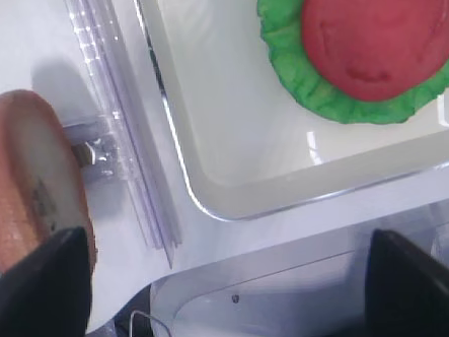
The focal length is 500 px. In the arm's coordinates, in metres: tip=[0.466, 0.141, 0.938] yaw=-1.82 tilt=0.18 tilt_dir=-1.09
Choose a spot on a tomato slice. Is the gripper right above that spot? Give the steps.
Tomato slice: pixel (385, 11)
Where the gripper would land: (186, 114)
Gap right in the picture ≈ 0.094 m
Gap up in the picture ≈ 0.054 m
Picture right, in the arm's axes = (cos(yaw), sin(yaw)) = (cos(-1.82), sin(-1.82)) = (-0.247, -0.969)
Picture up, in the arm's axes = (-sin(yaw), cos(yaw)) = (0.969, -0.247)
Move = gap right × picture right + gap up × picture up = 0.094 × (-0.247, -0.969) + 0.054 × (0.969, -0.247) = (0.029, -0.104) m
Goal = tip + move = (0.466, 0.141) + (0.029, -0.104) = (0.495, 0.037) m
Length of the move = √(0.029² + (-0.104)²) = 0.108 m
Lined up (within 0.02 m)? 0.108 ≥ 0.02, so no
